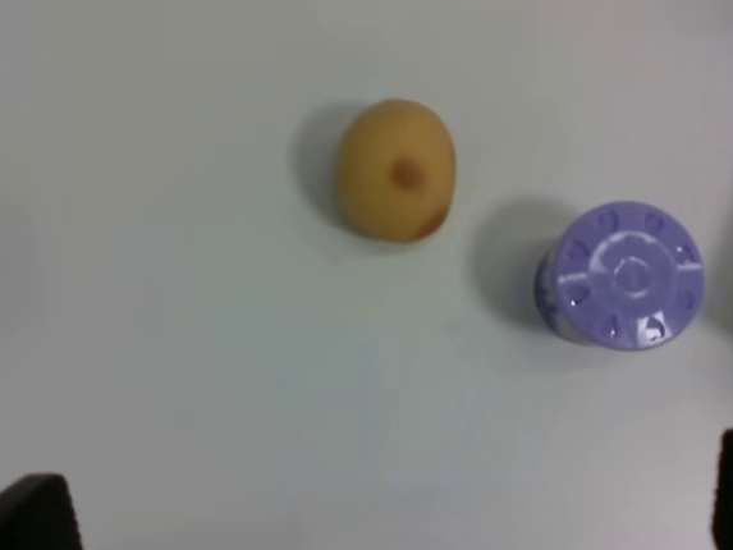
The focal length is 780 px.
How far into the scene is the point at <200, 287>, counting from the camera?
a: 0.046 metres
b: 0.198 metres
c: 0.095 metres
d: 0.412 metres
d
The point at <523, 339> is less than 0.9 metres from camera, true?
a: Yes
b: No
a
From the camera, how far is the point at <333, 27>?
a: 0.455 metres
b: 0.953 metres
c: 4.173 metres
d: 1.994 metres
a
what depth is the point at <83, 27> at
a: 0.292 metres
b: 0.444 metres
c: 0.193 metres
b
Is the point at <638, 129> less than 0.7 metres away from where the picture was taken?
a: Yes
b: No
a
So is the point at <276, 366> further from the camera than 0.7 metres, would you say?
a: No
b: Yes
a
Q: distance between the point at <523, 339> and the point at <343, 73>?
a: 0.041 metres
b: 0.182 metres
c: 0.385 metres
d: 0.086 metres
b
